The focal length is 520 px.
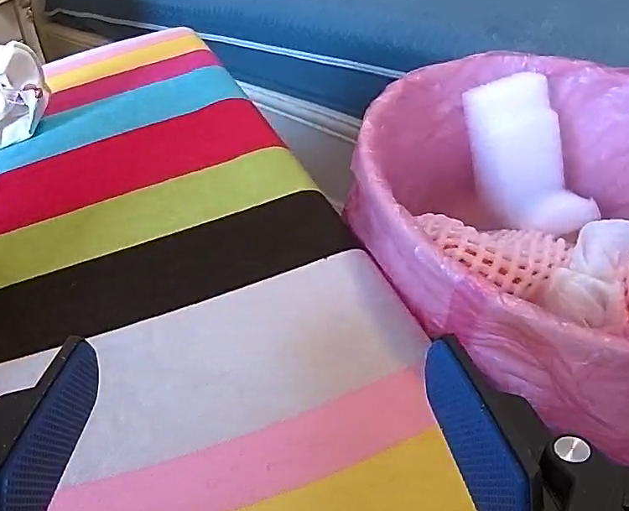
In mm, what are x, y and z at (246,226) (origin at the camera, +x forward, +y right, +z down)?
(227, -30, -13)

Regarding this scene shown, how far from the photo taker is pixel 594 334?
137 millimetres

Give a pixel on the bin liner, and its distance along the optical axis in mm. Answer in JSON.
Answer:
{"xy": [595, 381], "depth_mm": 139}

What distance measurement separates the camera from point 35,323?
7.45 inches

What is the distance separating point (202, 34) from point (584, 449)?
3.710 feet

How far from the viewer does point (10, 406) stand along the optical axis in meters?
0.080

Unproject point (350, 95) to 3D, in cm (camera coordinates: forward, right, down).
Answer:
(85.3, 6.4, -27.1)

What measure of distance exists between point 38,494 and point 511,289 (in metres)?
0.198

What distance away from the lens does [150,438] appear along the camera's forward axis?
15.4 centimetres

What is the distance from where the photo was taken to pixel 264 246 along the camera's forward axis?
0.217m

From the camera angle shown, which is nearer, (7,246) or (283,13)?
(7,246)

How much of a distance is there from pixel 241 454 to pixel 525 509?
0.099 meters

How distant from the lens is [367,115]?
23.8 cm

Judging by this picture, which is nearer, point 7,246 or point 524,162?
point 7,246

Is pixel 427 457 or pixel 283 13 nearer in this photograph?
pixel 427 457

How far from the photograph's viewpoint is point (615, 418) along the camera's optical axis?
5.51 inches

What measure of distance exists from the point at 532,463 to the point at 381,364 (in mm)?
97

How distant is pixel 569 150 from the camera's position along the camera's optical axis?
305 mm
